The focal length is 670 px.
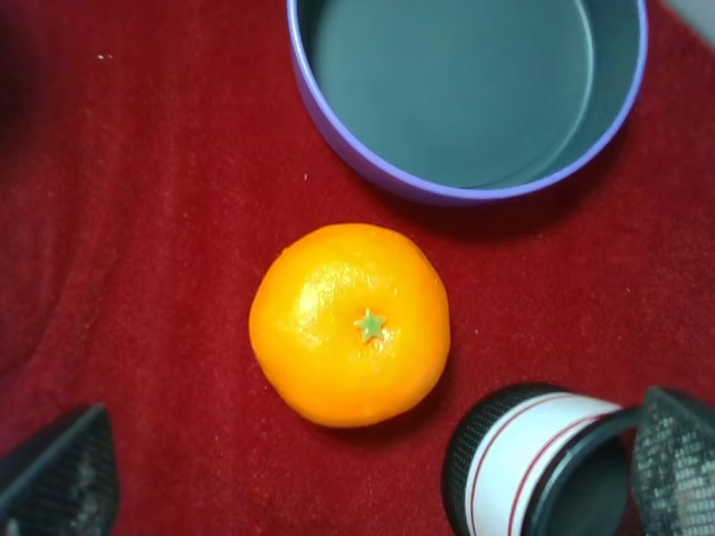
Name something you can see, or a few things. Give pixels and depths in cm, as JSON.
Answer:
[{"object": "cup", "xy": [537, 465], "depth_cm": 21.9}]

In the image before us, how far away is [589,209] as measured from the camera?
0.31 metres

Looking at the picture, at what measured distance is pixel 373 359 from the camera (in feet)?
0.75

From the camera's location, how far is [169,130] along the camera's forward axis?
27.8 centimetres

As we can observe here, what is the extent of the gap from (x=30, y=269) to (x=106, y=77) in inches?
3.25

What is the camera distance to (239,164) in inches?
11.11

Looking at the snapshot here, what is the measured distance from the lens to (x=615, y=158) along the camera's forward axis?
1.027ft

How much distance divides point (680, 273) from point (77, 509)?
0.29 metres

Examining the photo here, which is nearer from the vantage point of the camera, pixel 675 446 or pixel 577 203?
pixel 675 446

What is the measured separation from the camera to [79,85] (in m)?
0.27

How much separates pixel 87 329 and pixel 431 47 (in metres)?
0.19

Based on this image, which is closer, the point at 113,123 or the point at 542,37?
the point at 113,123

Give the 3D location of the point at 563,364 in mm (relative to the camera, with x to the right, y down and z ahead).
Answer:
(93, 41, 301)

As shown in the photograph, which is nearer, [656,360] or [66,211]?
[66,211]

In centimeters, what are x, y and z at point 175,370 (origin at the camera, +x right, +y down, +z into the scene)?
(-7.2, 3.9, 27.1)

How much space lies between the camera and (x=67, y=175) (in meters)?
0.27

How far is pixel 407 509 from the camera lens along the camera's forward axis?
28.4 cm

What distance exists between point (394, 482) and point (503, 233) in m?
0.12
